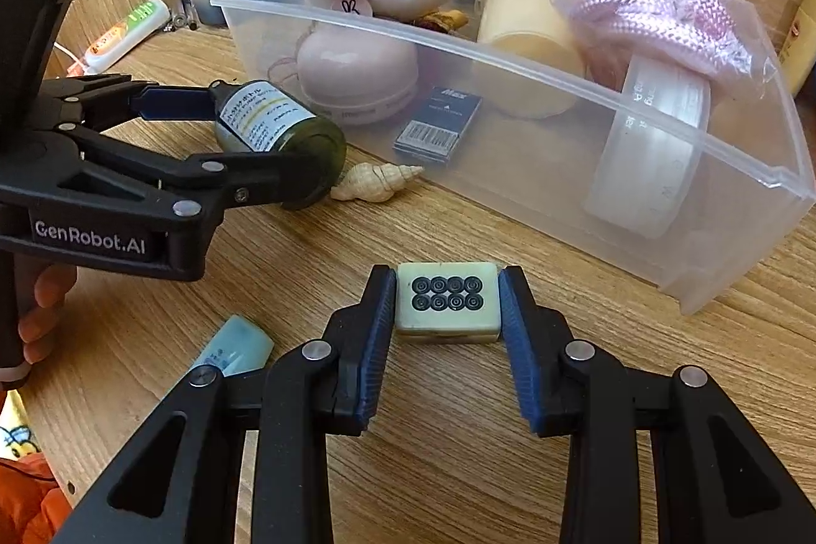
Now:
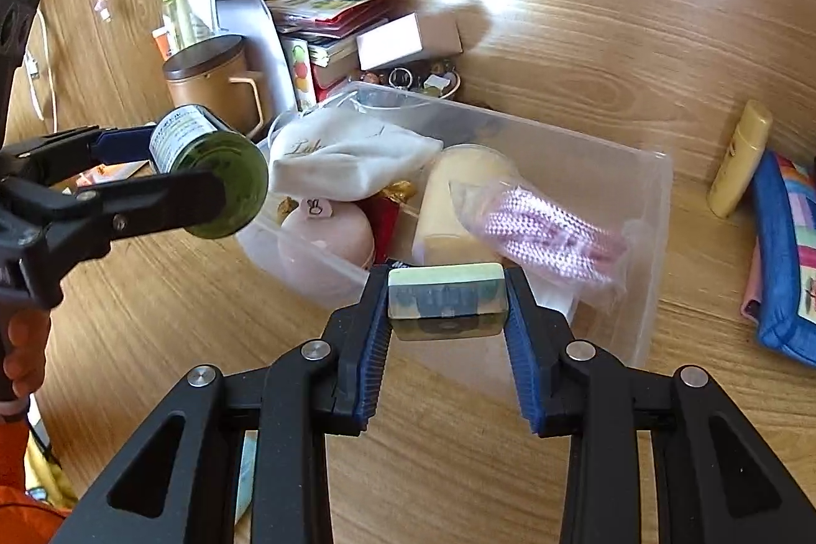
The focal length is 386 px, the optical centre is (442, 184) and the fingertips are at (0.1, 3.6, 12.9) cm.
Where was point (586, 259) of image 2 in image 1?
[719, 33]
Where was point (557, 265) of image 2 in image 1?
[686, 39]
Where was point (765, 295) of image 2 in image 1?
out of view
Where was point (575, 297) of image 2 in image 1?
[709, 86]
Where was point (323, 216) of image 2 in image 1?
[360, 20]
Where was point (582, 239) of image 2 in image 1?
[712, 12]
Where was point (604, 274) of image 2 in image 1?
[743, 50]
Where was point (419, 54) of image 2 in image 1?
out of view
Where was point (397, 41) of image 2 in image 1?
out of view
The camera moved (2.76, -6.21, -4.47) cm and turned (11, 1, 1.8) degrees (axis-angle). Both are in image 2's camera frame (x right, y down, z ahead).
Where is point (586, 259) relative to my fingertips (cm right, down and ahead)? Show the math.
Match in image 1: (719, 33)
Lens distortion: too large to triangulate
Depth ~ 14.7 cm
Right of the camera ~ 5.9 cm
Down from the camera ~ 3.0 cm
Offset = (right, down, depth) - fingertips = (5.9, 3.0, 14.7) - (0.1, 3.6, 12.9) = (5.8, -0.6, 1.8) cm
Between the fingers? no
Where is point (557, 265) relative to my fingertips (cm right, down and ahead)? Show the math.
Match in image 1: (686, 39)
Lens distortion: too large to triangulate
Depth ~ 15.3 cm
Right of the camera ~ 4.8 cm
Down from the camera ~ 3.4 cm
Offset = (right, down, depth) - fingertips = (4.8, 3.4, 15.3) - (0.1, 3.6, 12.9) = (4.7, -0.2, 2.4) cm
Between the fingers? no
